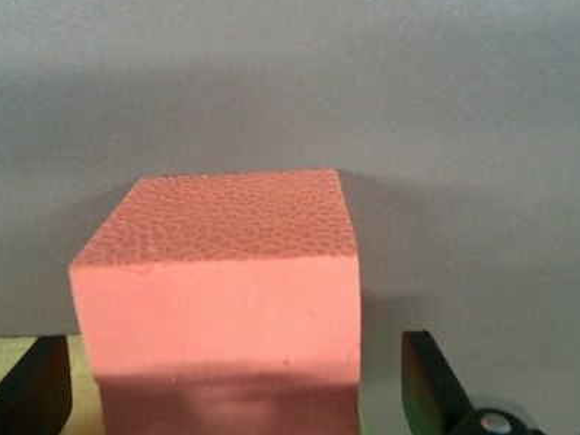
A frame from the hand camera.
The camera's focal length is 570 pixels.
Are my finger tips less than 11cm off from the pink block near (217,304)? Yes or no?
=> Yes
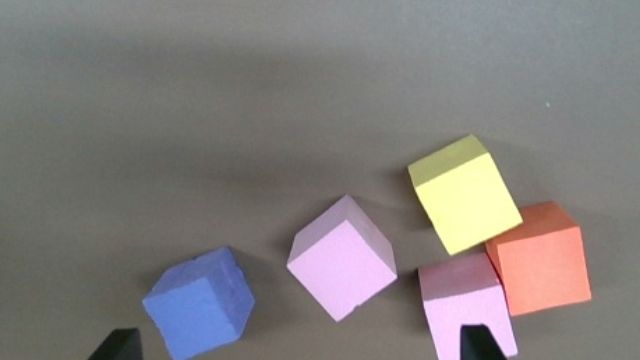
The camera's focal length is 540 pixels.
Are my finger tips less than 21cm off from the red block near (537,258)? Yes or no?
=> No
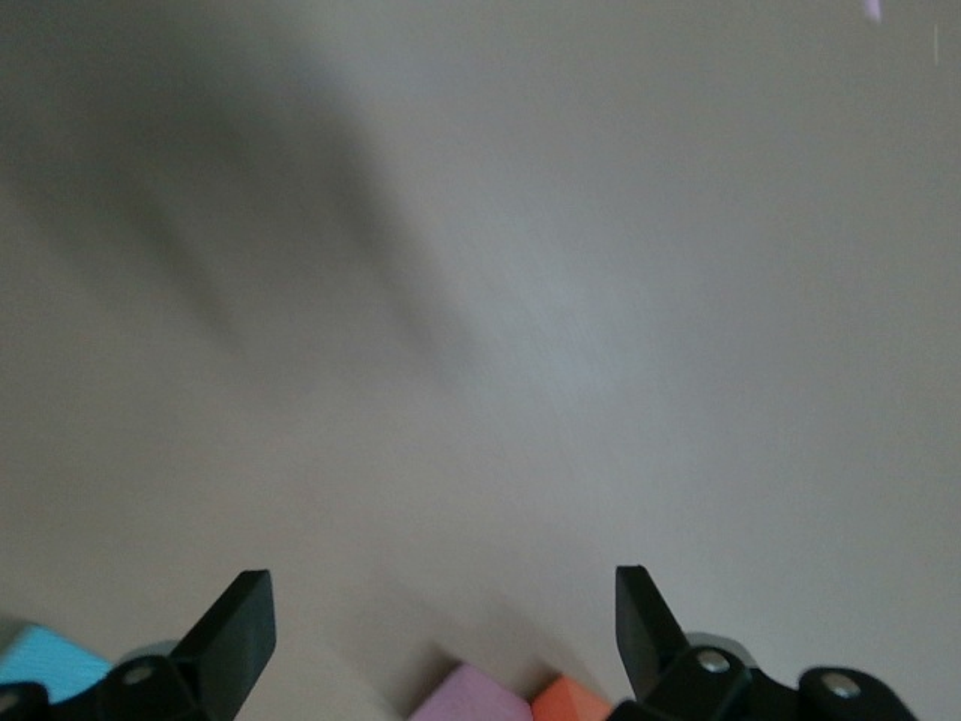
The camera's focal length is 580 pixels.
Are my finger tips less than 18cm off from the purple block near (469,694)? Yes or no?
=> No
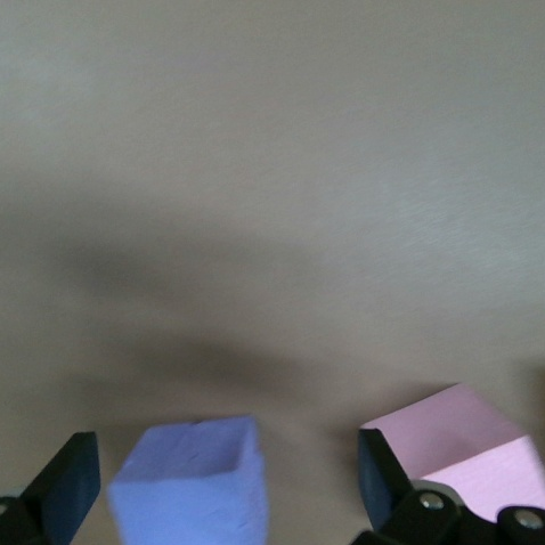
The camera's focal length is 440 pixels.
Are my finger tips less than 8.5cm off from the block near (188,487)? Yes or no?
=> Yes
